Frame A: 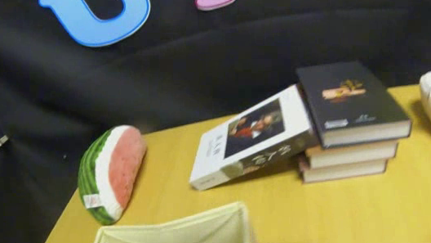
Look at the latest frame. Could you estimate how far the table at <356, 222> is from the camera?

I'd say 36.5 cm.

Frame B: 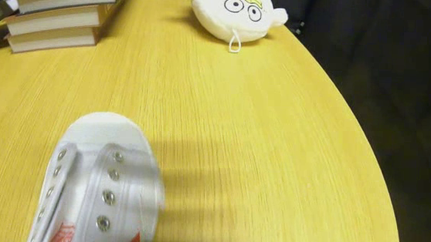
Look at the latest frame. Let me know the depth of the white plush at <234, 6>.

The white plush at <234, 6> sits about 35.8 cm away.

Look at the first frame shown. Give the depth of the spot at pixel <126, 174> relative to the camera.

Looks like 56.8 cm.

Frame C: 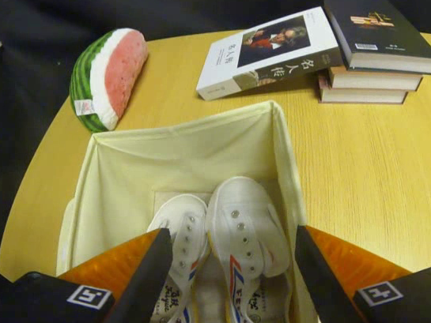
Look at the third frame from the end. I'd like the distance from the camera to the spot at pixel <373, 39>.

Somewhere near 67.6 cm.

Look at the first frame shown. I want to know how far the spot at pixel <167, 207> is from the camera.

Maybe 52.9 cm.

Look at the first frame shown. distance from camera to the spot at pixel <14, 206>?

The depth is 63.6 cm.

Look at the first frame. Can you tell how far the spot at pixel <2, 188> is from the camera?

About 62.3 cm.

